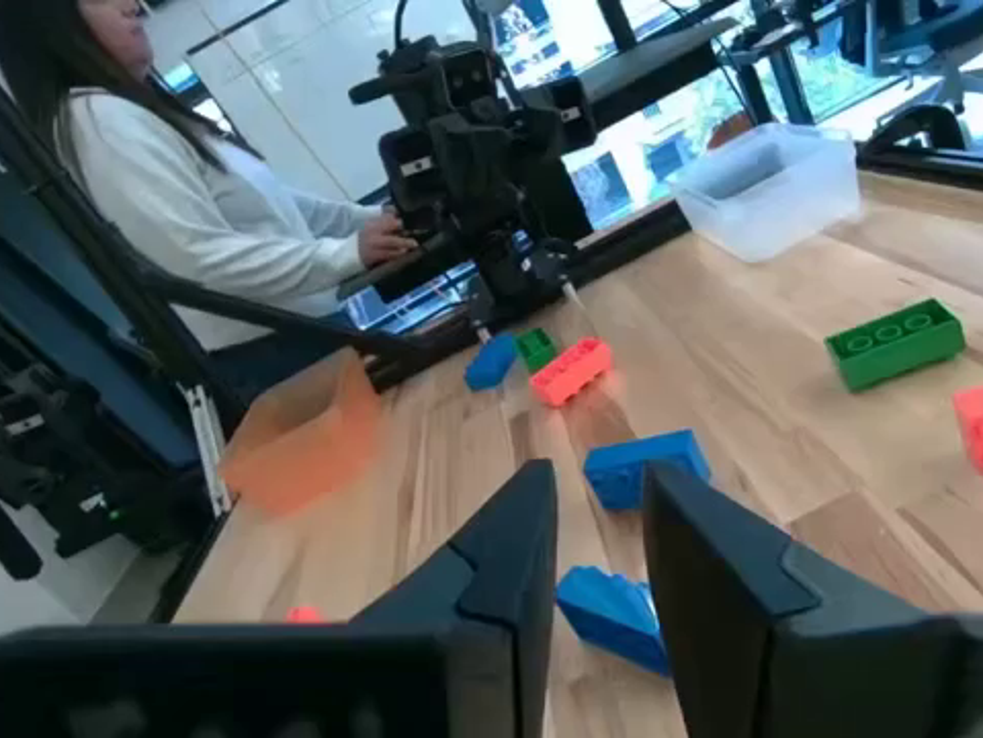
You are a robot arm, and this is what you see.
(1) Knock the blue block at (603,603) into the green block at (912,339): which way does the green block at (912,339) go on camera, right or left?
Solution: Right.
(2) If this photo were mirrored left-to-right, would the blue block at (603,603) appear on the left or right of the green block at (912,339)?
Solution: Right.
